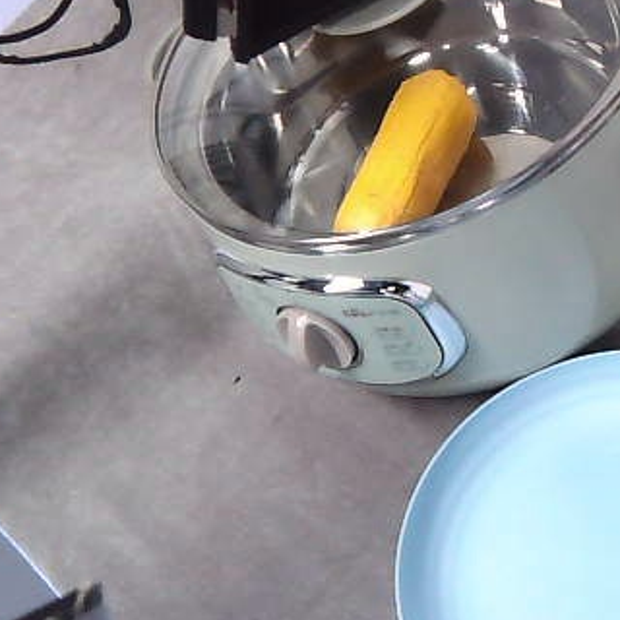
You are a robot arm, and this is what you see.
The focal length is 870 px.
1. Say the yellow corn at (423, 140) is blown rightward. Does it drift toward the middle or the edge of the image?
The edge
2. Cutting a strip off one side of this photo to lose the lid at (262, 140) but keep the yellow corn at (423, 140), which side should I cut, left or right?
Left
